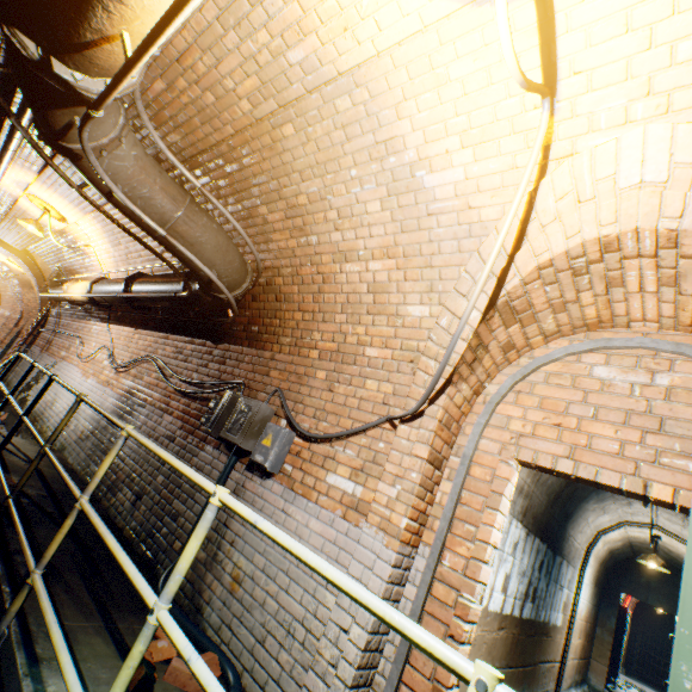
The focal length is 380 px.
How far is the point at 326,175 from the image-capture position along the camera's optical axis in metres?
3.21

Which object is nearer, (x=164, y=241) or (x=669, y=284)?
(x=669, y=284)

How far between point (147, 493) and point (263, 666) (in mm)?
2632

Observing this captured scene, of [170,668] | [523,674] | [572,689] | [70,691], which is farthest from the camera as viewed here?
[572,689]

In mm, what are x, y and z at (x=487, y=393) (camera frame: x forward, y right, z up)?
(2904, 1064, -356)

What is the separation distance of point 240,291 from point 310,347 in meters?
0.88

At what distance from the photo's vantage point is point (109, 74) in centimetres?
178

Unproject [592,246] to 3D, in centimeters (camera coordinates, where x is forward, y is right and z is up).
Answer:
(212, 135, 54)

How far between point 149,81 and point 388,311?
2.80m

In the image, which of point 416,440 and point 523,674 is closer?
point 416,440

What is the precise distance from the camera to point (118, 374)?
22.7 ft

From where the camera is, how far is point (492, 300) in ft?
8.11

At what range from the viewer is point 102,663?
7.29 ft

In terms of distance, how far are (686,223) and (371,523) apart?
95.5 inches

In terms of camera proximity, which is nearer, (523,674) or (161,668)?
(161,668)

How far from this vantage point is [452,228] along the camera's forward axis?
2.70m

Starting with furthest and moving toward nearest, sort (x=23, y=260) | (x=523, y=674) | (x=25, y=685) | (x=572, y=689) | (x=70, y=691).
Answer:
(x=23, y=260)
(x=572, y=689)
(x=523, y=674)
(x=25, y=685)
(x=70, y=691)

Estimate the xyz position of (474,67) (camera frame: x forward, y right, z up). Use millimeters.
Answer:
(2156, 713, 1553)

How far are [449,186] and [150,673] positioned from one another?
11.6 feet

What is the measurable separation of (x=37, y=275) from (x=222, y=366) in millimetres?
12162

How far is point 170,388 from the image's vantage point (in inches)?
216

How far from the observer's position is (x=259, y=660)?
2695mm

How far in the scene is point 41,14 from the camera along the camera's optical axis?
1.49 metres
